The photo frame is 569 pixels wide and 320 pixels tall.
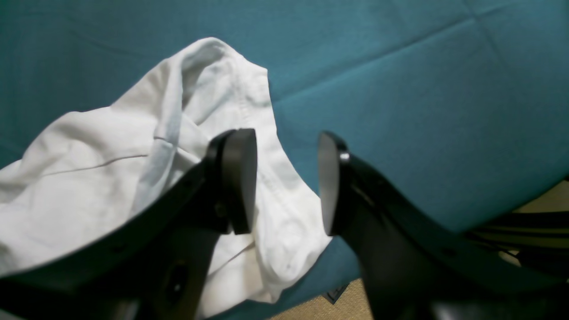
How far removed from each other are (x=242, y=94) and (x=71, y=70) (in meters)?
0.186

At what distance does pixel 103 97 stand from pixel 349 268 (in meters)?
0.274

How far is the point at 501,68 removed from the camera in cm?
21.3

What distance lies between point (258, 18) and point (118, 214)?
21.4 centimetres

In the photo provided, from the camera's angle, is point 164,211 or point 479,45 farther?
point 479,45

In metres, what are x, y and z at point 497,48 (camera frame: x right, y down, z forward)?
(0.192, -0.101, 0.217)

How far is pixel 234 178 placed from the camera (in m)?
0.085

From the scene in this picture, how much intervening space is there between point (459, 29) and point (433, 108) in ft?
0.274

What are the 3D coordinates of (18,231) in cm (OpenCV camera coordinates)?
(-19.2, 5.2, 17.2)

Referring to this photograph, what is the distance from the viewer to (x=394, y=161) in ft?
0.670

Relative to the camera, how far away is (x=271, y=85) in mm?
225

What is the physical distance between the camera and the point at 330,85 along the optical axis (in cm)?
22.0

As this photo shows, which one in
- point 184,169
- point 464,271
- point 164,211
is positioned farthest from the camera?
point 184,169

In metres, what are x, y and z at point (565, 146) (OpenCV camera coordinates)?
(0.235, -0.012, 0.200)

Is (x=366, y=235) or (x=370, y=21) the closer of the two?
(x=366, y=235)

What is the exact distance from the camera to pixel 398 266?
0.064 meters

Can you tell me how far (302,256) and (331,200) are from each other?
8.8cm

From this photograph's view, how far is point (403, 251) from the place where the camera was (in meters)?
0.061

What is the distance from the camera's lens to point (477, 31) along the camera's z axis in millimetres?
221

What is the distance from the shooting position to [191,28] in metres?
0.245

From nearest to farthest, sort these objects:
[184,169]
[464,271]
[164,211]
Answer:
1. [464,271]
2. [164,211]
3. [184,169]

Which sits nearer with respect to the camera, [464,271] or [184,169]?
[464,271]

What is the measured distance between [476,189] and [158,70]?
27.3 cm
